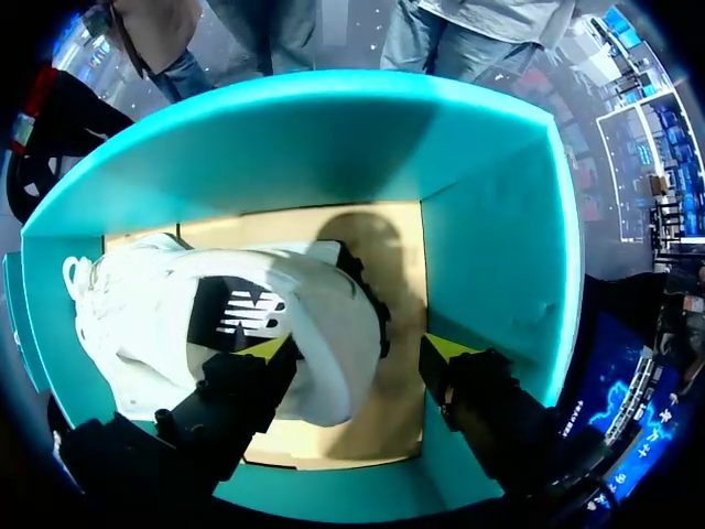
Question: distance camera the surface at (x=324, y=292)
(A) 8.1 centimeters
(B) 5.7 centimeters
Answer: A

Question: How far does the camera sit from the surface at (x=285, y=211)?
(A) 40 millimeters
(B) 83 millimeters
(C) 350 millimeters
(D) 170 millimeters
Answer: D

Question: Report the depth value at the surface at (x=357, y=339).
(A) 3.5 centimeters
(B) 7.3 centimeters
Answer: B

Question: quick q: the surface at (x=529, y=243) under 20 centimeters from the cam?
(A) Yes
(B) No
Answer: A

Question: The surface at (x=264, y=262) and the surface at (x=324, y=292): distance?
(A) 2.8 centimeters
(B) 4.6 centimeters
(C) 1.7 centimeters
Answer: A

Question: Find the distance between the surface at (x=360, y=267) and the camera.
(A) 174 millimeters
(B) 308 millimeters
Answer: A

